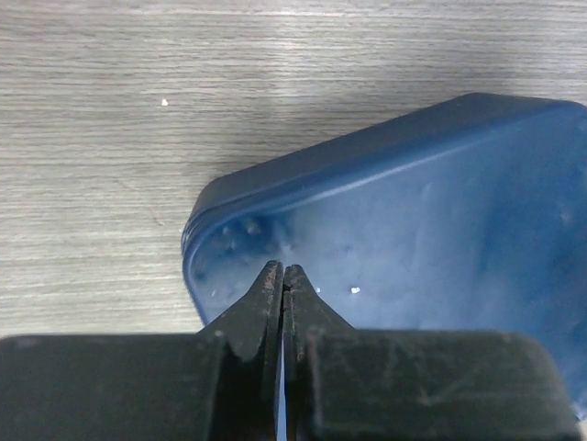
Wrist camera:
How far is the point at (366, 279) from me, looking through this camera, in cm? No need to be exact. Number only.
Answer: 17
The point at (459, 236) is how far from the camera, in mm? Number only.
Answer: 169
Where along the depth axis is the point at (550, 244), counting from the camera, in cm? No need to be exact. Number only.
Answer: 18
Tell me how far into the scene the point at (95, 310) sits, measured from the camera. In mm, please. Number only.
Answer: 231
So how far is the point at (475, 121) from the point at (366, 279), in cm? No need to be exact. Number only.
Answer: 8
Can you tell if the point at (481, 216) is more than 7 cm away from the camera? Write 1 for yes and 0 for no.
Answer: 1
